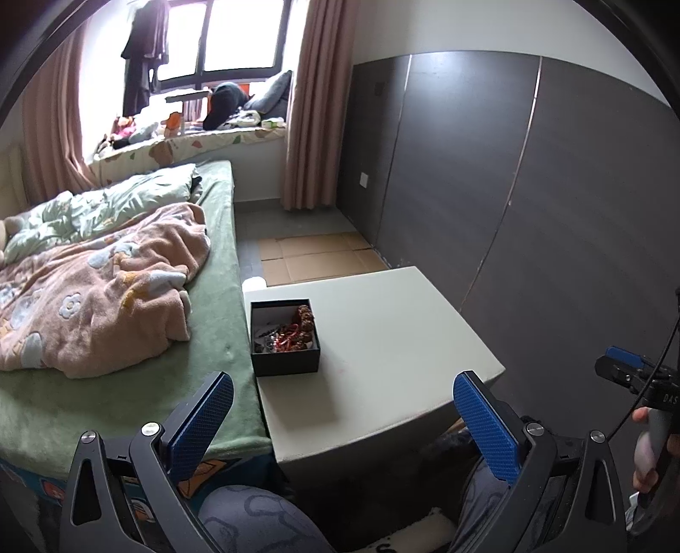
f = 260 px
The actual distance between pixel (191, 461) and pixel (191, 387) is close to 350 millimeters.
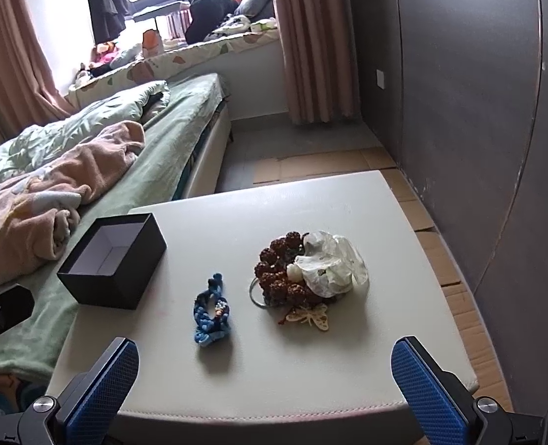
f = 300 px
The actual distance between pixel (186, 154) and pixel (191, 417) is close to 812 millimeters.
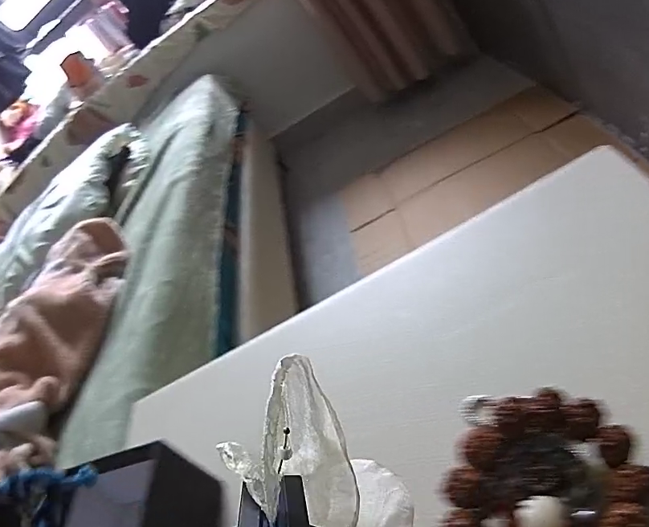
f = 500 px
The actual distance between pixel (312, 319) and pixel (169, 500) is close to 164 millimeters.
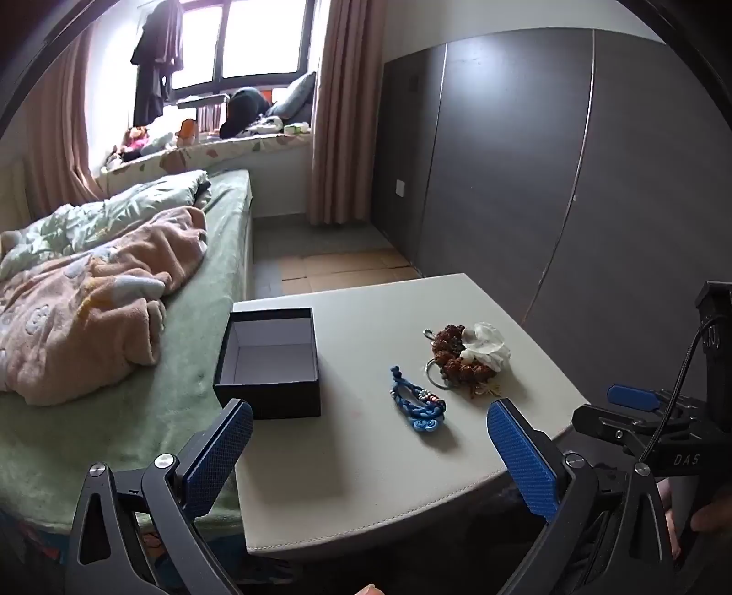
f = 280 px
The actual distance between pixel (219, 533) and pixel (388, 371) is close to 266 millimeters.
